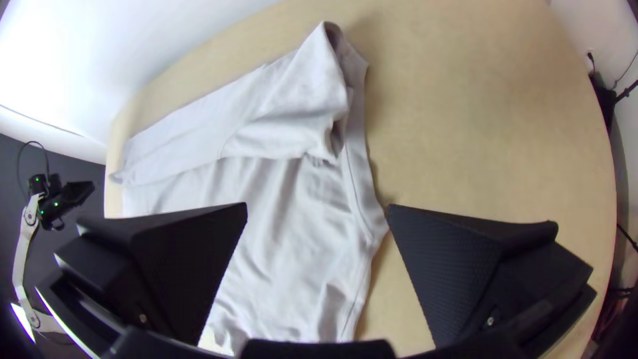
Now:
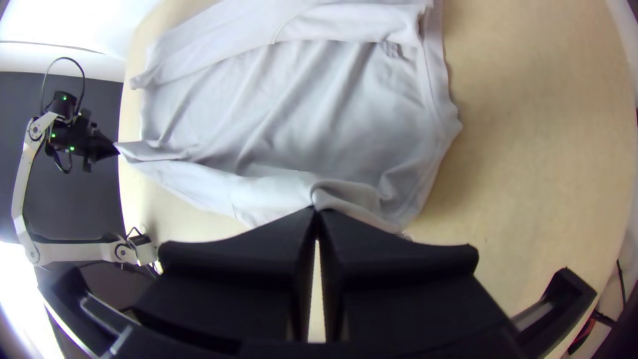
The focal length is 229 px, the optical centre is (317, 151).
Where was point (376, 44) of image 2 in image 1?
[301, 157]
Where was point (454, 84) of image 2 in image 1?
[380, 181]
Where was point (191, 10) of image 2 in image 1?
[156, 113]
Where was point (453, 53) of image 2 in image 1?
[377, 148]
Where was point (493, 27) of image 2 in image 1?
[418, 107]
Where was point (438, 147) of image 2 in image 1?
[369, 245]
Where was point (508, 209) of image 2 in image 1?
hidden
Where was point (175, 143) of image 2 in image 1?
hidden
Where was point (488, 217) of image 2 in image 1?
hidden
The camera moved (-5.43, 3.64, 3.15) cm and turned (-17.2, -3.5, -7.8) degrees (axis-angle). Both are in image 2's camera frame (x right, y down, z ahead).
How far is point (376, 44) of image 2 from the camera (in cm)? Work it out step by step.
Match in image 1: (301, 157)
Lens distortion: too large to triangulate
Depth by eye ≈ 19.7 cm
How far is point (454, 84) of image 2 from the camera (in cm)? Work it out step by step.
Match in image 1: (380, 181)
Lens distortion: too large to triangulate
Depth by eye ≈ 17.9 cm
